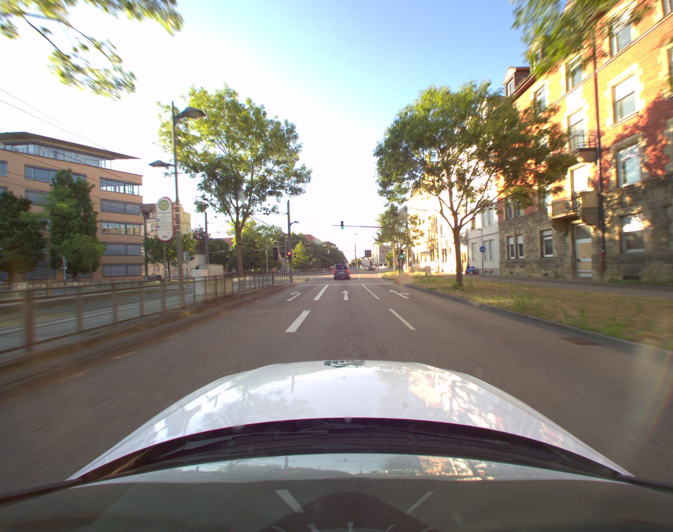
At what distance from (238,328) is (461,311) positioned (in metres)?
6.80

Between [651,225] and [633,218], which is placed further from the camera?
[633,218]

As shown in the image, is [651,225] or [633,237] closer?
[651,225]

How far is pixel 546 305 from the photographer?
317 inches

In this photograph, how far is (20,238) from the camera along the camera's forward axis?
94.5 feet

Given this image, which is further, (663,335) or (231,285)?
(231,285)

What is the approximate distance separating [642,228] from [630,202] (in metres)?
1.48

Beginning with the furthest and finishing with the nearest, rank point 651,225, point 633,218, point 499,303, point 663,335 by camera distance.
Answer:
1. point 633,218
2. point 651,225
3. point 499,303
4. point 663,335

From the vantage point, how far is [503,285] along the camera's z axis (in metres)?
15.0

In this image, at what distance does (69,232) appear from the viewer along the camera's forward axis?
31.9 m

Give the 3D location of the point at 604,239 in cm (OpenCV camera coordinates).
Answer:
(1510, -139, 1443)

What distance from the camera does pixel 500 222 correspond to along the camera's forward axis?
23.7 metres

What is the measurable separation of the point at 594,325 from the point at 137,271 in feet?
184

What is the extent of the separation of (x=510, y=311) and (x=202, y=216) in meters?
13.0

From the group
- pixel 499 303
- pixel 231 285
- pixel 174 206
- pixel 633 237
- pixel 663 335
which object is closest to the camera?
pixel 663 335

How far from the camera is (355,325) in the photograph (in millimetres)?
6715

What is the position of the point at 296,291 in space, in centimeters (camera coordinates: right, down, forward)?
(-301, 176, 1678)

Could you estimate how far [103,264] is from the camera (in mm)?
40766

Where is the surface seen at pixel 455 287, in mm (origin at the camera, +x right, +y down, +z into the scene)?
(6601, 1308, 14540)

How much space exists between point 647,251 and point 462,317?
42.1 feet

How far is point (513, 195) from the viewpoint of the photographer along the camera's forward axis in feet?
42.5

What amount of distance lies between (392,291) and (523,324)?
9092mm

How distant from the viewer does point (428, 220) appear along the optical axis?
42.6 metres
